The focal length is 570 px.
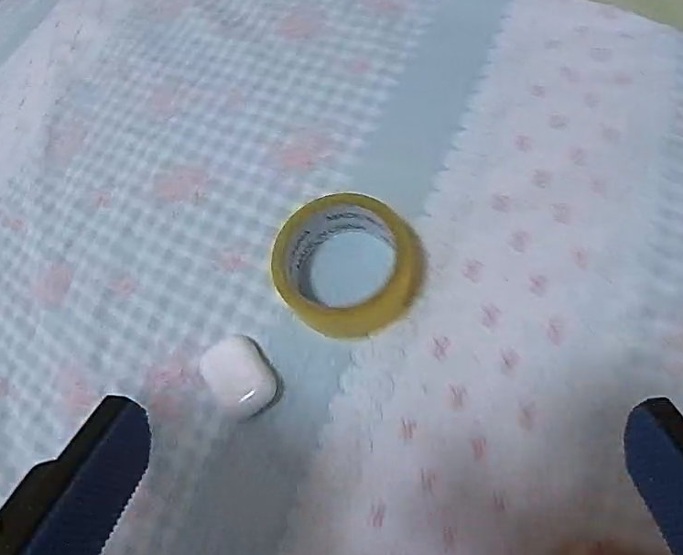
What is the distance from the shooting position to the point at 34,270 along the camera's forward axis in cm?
44.4

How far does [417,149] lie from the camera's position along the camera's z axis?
435mm

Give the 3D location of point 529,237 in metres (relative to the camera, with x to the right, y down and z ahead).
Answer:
(0.135, -0.028, 0.388)

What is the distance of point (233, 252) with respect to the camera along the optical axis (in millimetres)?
423

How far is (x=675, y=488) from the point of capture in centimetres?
8.1

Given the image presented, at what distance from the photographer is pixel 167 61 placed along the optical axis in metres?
0.53

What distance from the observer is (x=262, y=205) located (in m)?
0.44

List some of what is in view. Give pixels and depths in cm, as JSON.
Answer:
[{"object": "tape roll", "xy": [346, 277], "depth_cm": 40.0}]

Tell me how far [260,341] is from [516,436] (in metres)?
0.18

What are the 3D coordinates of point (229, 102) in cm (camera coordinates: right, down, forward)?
(-10.4, -15.8, 48.9)

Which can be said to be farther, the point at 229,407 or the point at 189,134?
the point at 189,134

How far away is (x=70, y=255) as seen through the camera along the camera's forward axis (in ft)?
1.45

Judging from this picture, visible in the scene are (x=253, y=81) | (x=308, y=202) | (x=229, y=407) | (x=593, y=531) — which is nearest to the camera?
(x=593, y=531)

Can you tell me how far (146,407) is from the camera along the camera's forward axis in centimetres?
38.1

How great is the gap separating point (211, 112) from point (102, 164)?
0.11 meters

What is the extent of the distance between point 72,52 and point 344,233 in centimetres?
42.4

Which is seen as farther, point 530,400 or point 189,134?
point 189,134

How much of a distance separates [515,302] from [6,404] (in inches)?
15.93
